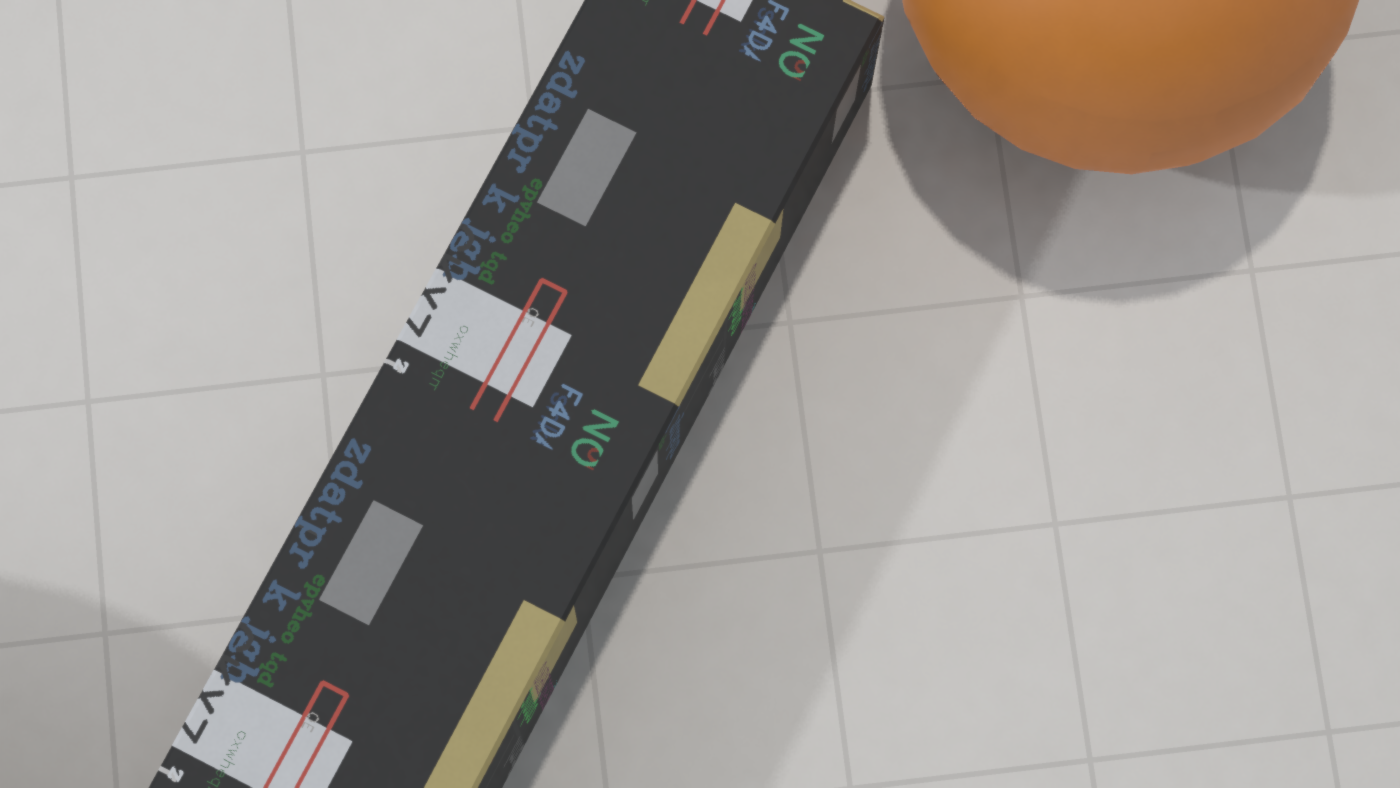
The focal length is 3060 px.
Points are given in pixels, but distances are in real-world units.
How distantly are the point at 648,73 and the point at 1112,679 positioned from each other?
0.132m

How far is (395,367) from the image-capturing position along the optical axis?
507mm

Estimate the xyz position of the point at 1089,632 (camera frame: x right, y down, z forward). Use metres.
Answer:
(0.068, 0.042, 0.535)

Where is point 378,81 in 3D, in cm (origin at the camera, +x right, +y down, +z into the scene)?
(-5.9, -5.7, 55.8)

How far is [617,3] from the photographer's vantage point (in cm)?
52.2

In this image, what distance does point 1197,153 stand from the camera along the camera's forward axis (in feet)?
1.694

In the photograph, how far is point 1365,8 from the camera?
1.845ft

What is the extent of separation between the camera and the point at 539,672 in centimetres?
49.7

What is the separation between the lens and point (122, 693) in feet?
1.742

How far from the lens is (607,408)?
50.6 cm

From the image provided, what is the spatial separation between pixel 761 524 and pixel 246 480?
0.299 ft

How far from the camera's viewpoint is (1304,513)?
21.27 inches

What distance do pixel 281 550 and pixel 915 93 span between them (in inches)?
5.76

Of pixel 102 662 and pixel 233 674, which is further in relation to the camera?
pixel 102 662

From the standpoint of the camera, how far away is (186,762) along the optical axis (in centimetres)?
49.1

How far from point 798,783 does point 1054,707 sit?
0.153 ft

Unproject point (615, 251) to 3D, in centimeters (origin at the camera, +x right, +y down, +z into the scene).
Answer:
(-1.4, -2.4, 51.2)

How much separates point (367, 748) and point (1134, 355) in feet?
0.511

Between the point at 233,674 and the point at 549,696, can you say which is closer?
the point at 233,674
